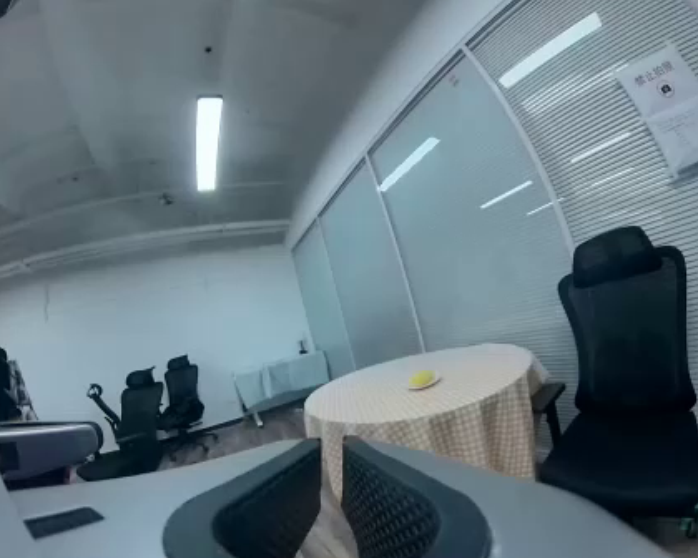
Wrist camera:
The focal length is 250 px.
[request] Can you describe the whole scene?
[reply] This is a tilted view of an office-like room with a white wall, a glass partition and a bright ceiling light. A round table with a checked cloth holds a yellow item on a plate, and black office chairs stand nearby and in the background. The dark jaws of a gripper show at the bottom.
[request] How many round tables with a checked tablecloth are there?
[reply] There is one round table with a checked tablecloth.
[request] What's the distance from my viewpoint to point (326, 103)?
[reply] 8.1ft.
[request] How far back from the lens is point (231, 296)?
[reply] 11.0ft.
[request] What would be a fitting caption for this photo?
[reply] A robot gripper faces a round, cloth-covered table in an office with glass partitions.
